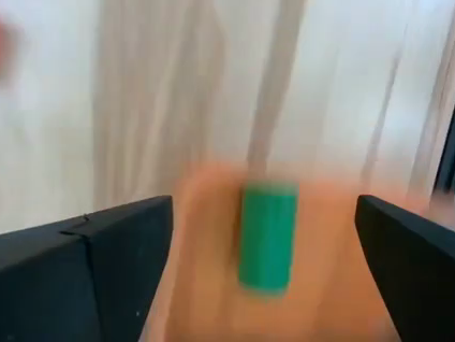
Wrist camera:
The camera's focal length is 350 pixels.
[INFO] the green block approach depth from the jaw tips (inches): 2.8
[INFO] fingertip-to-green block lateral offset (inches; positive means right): 0.3
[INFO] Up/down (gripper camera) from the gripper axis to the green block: down
